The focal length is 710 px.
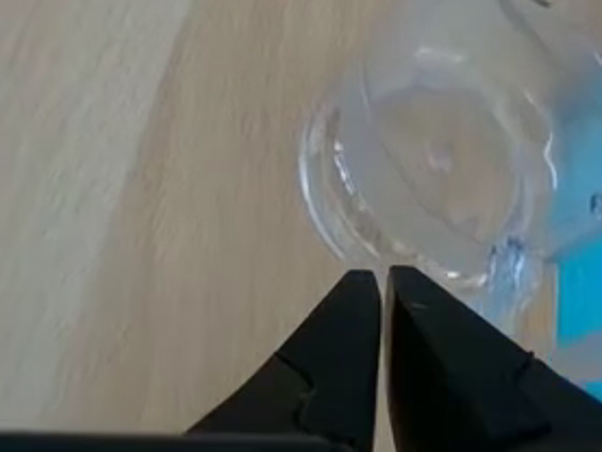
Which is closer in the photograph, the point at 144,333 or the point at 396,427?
the point at 396,427

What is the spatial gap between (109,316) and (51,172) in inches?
1.32

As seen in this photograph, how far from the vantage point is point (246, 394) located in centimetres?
6.7

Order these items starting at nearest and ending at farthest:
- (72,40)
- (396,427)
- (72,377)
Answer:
(396,427) < (72,377) < (72,40)

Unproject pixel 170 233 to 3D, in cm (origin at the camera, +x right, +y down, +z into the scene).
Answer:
(-2.8, 0.1, 15.4)

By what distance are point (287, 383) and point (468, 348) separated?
0.021 m

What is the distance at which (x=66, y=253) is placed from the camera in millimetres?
145

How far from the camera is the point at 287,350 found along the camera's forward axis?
0.076m

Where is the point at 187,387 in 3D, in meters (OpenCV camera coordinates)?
(-0.023, 0.032, 0.144)

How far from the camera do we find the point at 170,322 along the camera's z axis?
0.147m

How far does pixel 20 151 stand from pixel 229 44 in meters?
0.058

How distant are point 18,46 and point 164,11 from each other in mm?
36

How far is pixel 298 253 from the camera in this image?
0.162 metres

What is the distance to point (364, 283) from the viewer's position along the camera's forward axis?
0.098m

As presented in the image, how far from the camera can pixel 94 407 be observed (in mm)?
137

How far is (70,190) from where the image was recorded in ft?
0.493

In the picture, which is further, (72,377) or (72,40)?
(72,40)

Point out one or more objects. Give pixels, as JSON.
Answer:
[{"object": "glass", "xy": [568, 151]}]
